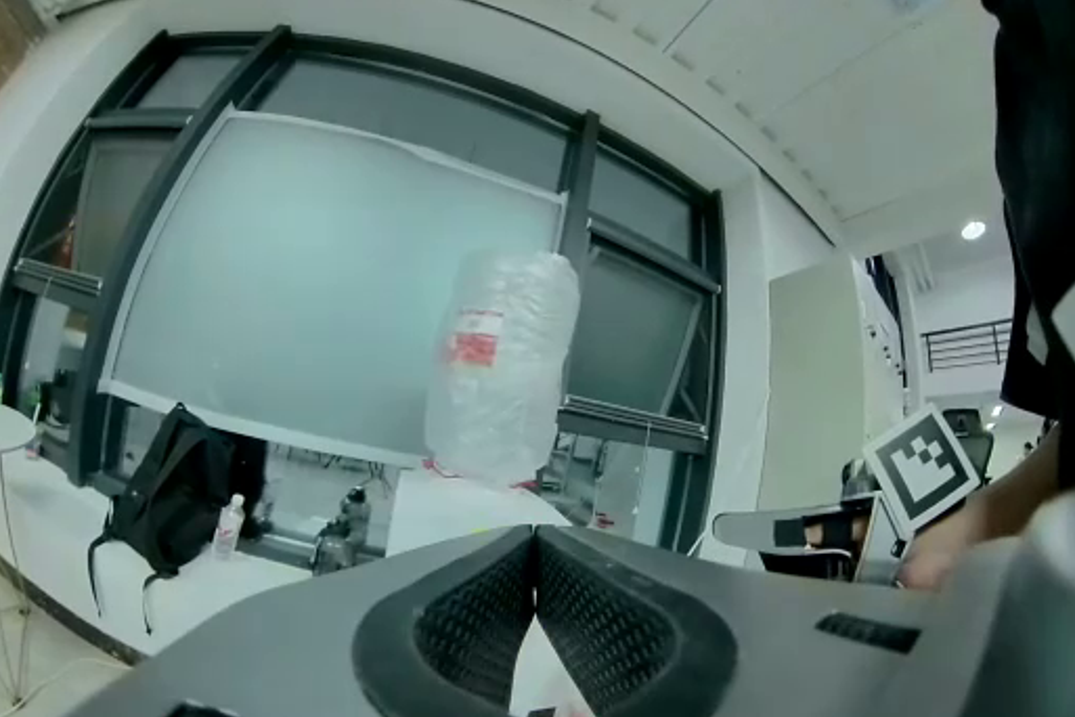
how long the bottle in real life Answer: 45.3 cm
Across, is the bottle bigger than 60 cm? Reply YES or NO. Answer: NO
